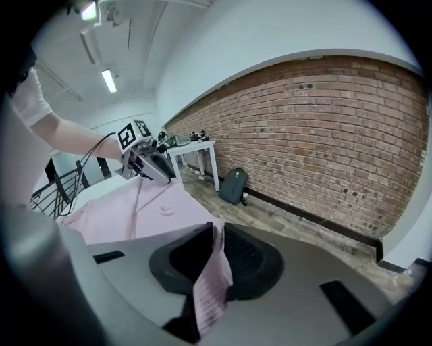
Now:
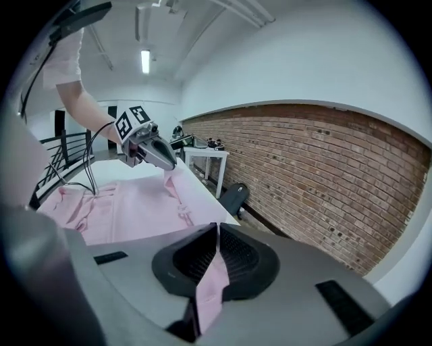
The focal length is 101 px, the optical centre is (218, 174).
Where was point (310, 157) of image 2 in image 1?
[300, 118]
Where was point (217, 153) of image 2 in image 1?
[203, 145]
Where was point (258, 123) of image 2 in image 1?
[235, 100]
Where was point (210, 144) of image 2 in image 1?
[194, 137]
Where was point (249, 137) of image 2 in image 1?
[230, 118]
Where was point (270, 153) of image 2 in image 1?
[256, 127]
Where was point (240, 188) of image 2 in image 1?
[237, 174]
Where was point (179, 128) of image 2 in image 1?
[163, 133]
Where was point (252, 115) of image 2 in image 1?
[227, 94]
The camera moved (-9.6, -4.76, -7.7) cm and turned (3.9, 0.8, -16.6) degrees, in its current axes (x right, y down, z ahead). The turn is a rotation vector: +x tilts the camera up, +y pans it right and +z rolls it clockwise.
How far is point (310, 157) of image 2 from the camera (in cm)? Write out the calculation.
In image 1: (300, 118)
Lens distortion: too large to triangulate
Estimated depth: about 72.1 cm
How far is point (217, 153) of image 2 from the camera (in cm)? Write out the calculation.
In image 1: (203, 145)
Lens distortion: small
With the camera's turn undone = (203, 145) rotated by (-3.9, -0.8, 16.6) degrees = (210, 149)
Shift in x = 210 - 217 = -7 px, too small to triangulate
Estimated depth: about 130.6 cm
